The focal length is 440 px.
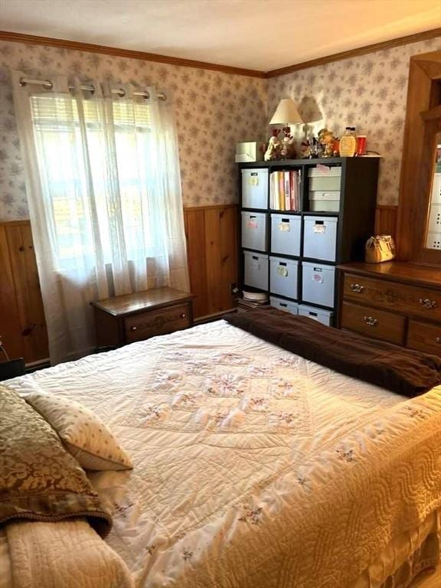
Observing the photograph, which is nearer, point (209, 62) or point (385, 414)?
point (385, 414)

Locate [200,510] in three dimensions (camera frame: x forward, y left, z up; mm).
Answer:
(1205, 53, -591)

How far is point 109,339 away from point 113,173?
1224 millimetres

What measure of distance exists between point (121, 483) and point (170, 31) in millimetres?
2707

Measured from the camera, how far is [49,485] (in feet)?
3.67

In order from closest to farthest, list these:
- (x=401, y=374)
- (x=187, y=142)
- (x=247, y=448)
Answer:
(x=247, y=448), (x=401, y=374), (x=187, y=142)

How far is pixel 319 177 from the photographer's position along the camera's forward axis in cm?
336

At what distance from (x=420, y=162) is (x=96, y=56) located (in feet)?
7.95

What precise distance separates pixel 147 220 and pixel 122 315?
3.02ft

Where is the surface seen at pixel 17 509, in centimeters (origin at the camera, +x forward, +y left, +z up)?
(105, 48, -51)

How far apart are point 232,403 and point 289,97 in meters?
3.15

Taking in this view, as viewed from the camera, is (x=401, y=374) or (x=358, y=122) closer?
(x=401, y=374)

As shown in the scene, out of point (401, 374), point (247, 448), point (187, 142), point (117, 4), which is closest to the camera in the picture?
point (247, 448)

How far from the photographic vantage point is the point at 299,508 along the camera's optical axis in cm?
118

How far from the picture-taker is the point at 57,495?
1113mm

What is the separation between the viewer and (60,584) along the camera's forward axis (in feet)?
2.93

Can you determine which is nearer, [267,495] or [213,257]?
[267,495]

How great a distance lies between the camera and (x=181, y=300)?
3281 millimetres

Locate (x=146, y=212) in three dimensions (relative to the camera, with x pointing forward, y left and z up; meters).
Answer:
(3.51, 0.59, 0.65)

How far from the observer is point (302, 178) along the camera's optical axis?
3.46 m

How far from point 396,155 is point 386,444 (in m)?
2.49

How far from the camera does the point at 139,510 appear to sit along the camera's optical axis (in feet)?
4.00

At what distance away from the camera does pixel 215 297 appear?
423 centimetres
